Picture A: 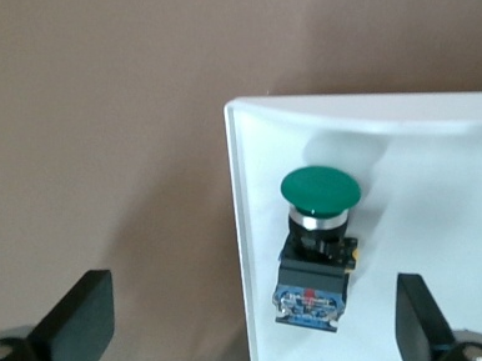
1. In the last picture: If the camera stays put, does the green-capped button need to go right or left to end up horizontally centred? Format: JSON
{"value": "left"}
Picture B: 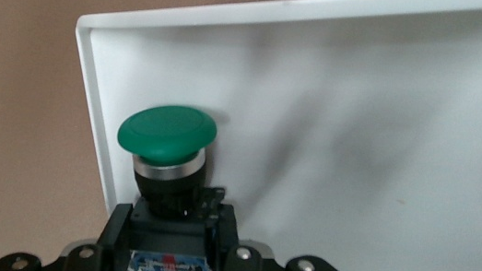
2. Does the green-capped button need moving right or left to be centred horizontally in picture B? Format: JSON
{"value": "right"}
